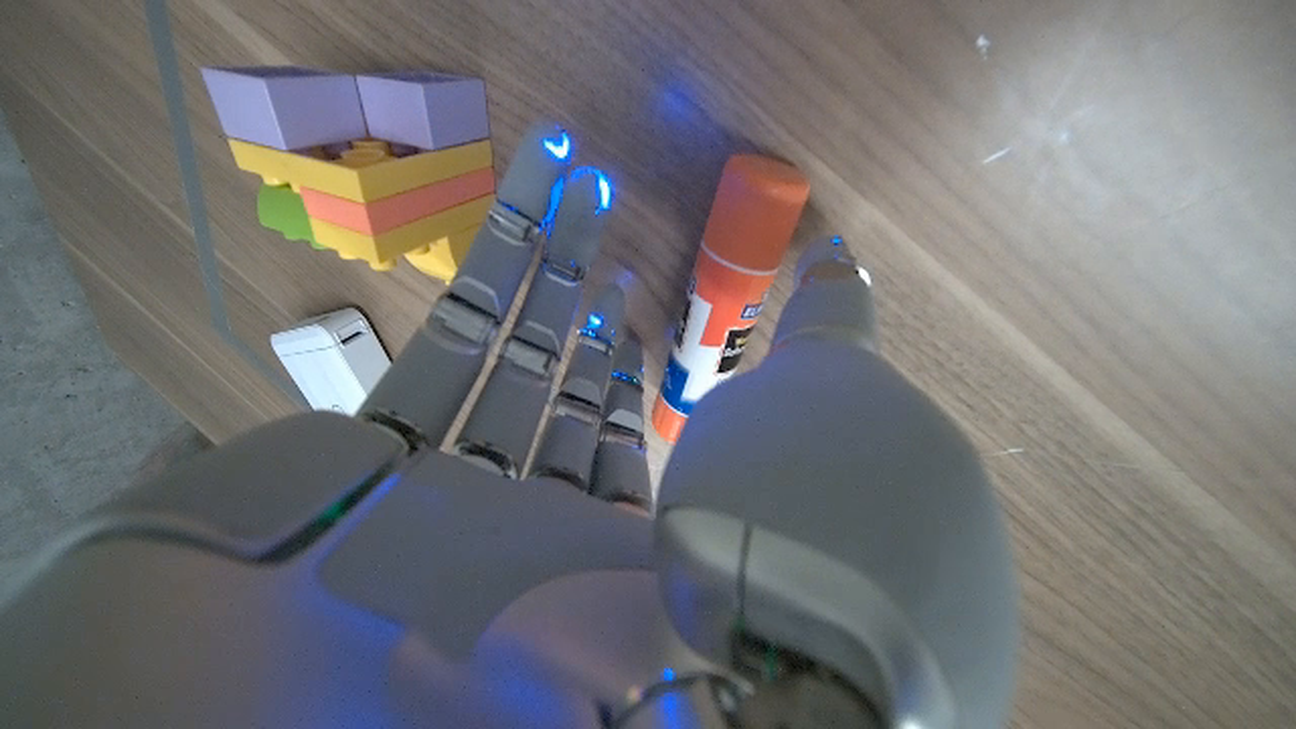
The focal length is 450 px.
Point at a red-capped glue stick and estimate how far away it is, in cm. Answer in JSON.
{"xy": [762, 193], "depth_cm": 13.3}
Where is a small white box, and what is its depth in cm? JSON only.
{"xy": [331, 353], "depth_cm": 26.7}
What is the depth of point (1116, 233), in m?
0.120
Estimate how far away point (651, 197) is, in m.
0.169
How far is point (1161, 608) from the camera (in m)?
0.162
